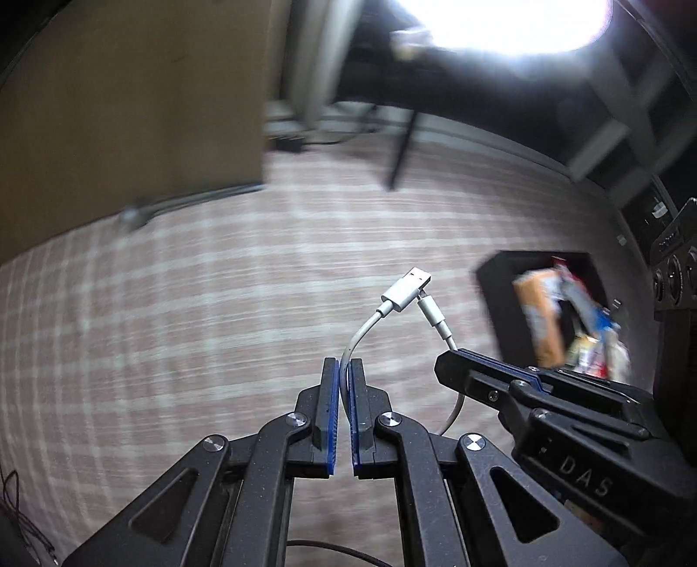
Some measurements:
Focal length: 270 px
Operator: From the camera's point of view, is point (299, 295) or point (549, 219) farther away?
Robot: Point (549, 219)
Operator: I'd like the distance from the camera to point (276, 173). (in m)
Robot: 0.251 metres
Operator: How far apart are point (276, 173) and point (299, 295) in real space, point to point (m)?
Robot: 0.136 metres
